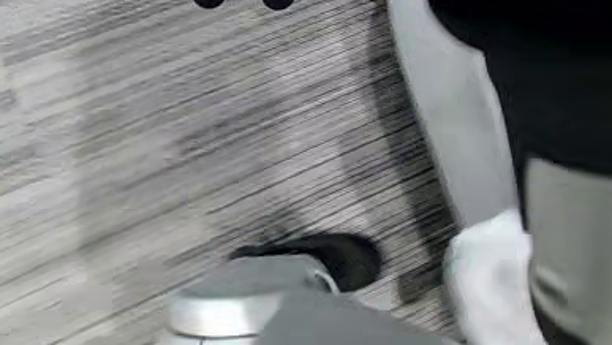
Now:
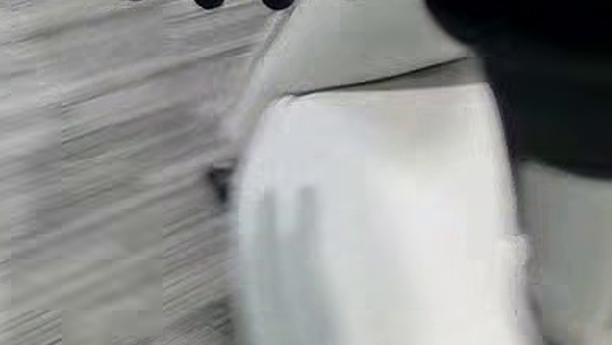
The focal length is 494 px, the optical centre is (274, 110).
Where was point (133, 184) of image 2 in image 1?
out of view
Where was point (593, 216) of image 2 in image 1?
on the gripper
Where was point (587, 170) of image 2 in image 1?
on the gripper
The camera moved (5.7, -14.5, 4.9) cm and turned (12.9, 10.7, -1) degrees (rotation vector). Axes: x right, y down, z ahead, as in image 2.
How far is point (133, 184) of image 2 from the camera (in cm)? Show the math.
In image 1: out of view, so can't triangulate
Estimated depth ≈ 58.9 cm
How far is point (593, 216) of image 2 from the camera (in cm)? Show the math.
In image 1: it moves with the camera, so can't triangulate
Estimated depth ≈ 7.6 cm
